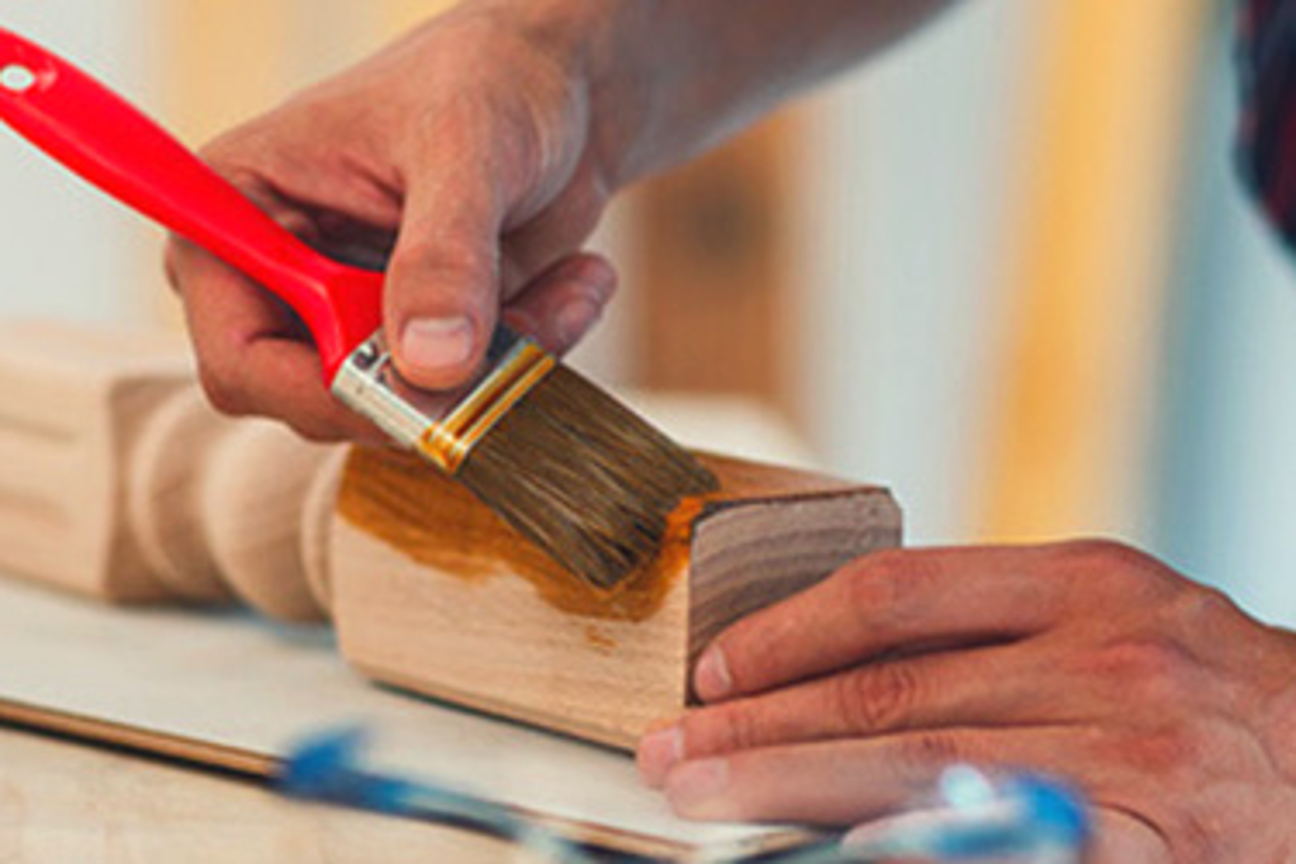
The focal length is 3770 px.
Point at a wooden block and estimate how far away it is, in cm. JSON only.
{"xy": [551, 616], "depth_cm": 85.2}
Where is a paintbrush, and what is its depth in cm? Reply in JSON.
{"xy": [461, 433], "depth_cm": 83.0}
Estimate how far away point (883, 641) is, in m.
0.806
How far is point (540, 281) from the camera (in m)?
0.970
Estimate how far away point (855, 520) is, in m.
0.856
